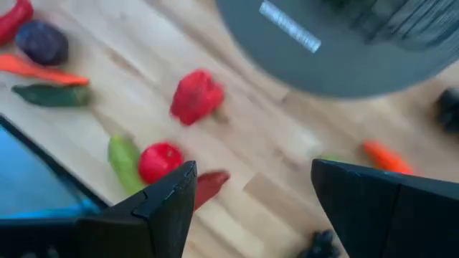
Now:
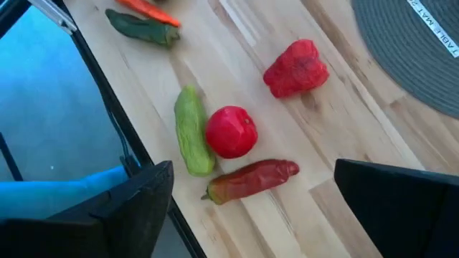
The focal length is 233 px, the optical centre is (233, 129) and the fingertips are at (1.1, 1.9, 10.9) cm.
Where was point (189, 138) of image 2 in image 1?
[129, 181]
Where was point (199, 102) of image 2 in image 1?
[129, 144]
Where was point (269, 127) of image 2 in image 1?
[194, 149]
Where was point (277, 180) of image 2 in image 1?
[213, 190]
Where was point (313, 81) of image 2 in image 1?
[212, 103]
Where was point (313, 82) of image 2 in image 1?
[212, 104]
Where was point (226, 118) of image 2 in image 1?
[150, 158]
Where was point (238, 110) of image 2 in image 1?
[159, 146]
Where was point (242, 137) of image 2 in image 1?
[168, 168]
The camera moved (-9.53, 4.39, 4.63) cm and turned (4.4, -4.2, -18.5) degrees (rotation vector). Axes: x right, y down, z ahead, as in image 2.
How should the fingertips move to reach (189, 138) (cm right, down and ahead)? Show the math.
Match in image 1: (129, 181)
Lens distortion: small
Without the rotation = (129, 181) rotated by (-4.4, 4.2, 18.5) degrees = (134, 165)
Parallax in x = 134 - 189 = -55 px
Pixels from centre = 134 - 233 = -99 px
Depth = (focal length * move right - pixels from centre * move ahead) / parallax = (233 * (-9.53) - (-99) * 4.63) / (-55) = (-2220.49 - (-458.37)) / (-55) = -1762.12 / (-55) = 32.0 cm
Right of the camera = (x - centre x) * depth / focal length = (189 - 233) * 32.0 / 233 = -6.0 cm
Down from the camera = (y - centre y) * depth / focal length = (138 - 129) * 32.0 / 233 = 1.2 cm
From the fingertips = (right, down, depth) - fingertips = (-6.0, 1.2, 32.0) - (1.1, 1.9, 10.9) = (-7.1, -0.7, 21.1) cm
Between the fingers? no
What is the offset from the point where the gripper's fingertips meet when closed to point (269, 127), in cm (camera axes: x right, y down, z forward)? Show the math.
Match in image 1: (194, 149)
Lens distortion: small
Without the rotation = (194, 149) rotated by (-4.4, 4.2, 18.5) degrees = (204, 156)
Parallax in x = 204 - 269 = -65 px
Pixels from centre = 204 - 233 = -29 px
Depth = (focal length * move right - pixels from centre * move ahead) / parallax = (233 * (-9.53) - (-29) * 4.63) / (-65) = (-2220.49 - (-134.27)) / (-65) = -2086.22 / (-65) = 32.1 cm
Right of the camera = (x - centre x) * depth / focal length = (269 - 233) * 32.1 / 233 = 5.0 cm
Down from the camera = (y - centre y) * depth / focal length = (127 - 129) * 32.1 / 233 = -0.3 cm
From the fingertips = (right, down, depth) - fingertips = (5.0, -0.3, 32.1) - (1.1, 1.9, 10.9) = (3.9, -2.2, 21.2) cm
Between the fingers? no
